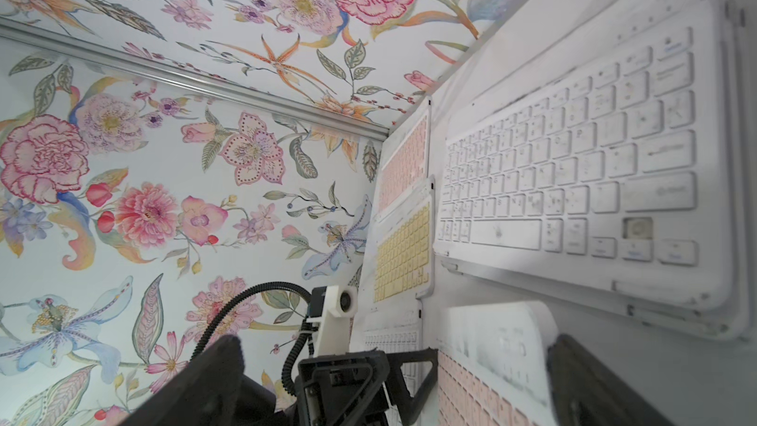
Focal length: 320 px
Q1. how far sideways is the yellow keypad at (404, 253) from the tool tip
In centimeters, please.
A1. My estimate is 1.4cm to the right.

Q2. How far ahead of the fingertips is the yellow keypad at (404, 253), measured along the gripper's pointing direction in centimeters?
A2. Close to 32.0cm.

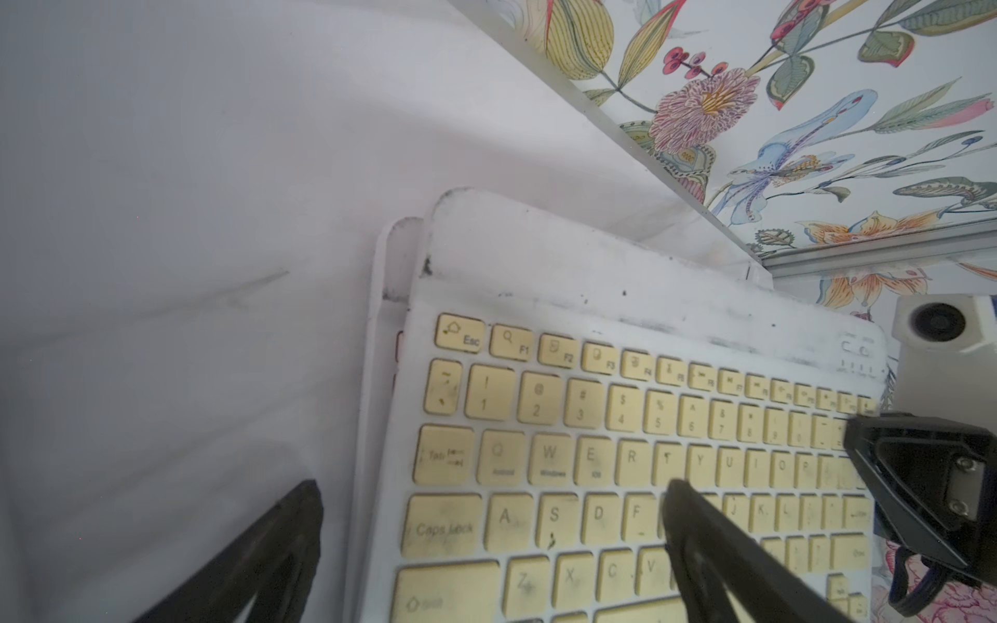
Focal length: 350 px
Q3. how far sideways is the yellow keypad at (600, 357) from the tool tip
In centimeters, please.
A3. My estimate is 3.5cm to the right.

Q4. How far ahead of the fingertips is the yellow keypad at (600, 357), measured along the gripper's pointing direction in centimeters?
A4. Close to 3.3cm.

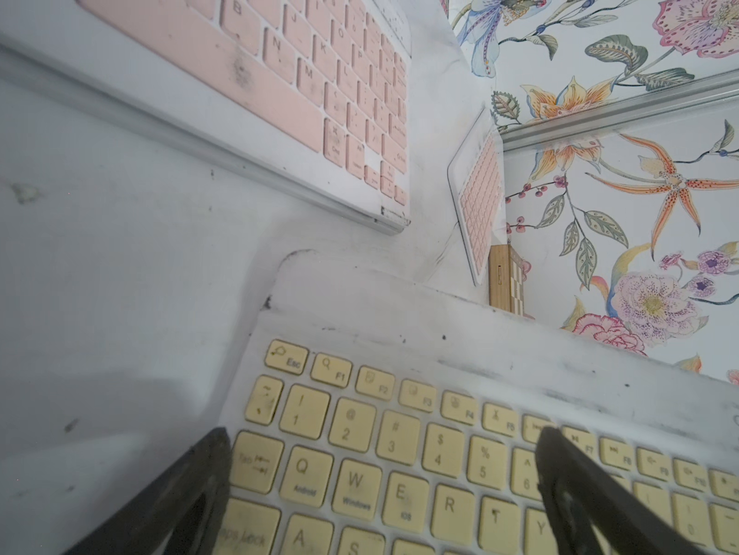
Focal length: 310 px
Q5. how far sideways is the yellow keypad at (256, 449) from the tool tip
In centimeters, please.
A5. My estimate is 3.9cm to the left.

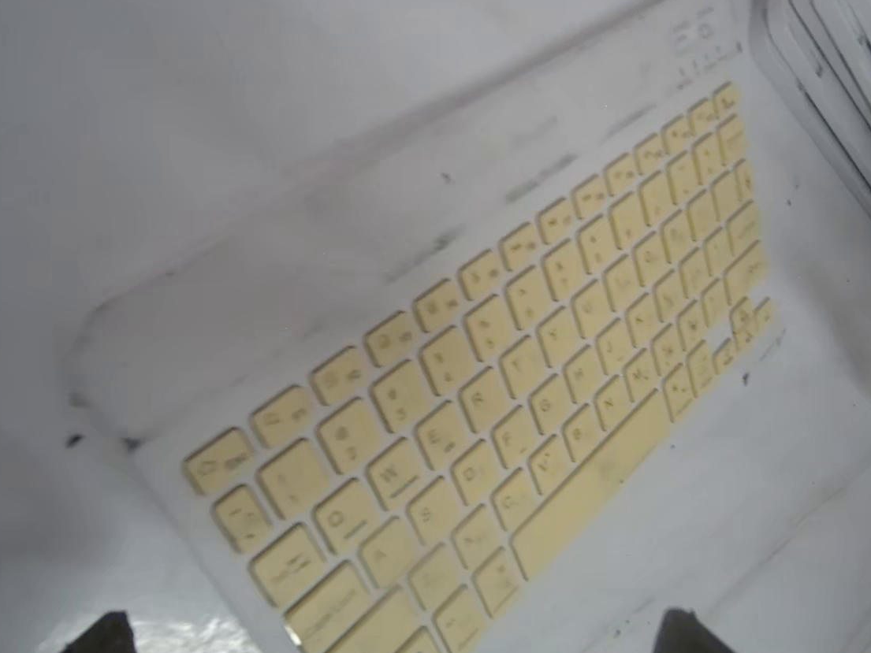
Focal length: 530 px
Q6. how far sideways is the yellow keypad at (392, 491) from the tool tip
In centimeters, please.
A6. My estimate is 0.2cm to the left.

